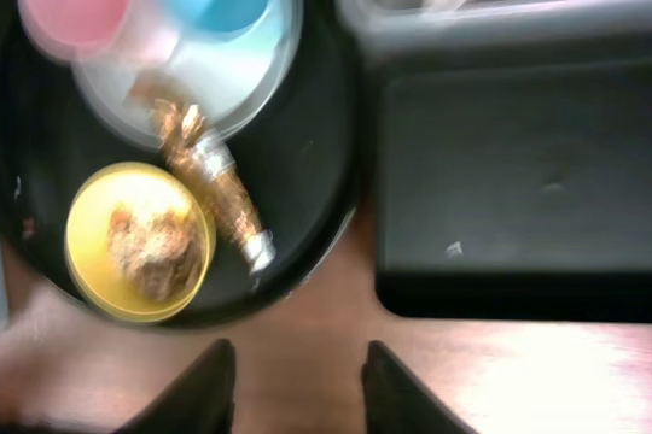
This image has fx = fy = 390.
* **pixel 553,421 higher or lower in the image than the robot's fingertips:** lower
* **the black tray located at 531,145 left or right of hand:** right
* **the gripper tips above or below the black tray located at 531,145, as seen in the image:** below
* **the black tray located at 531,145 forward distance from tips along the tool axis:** 8.5 in
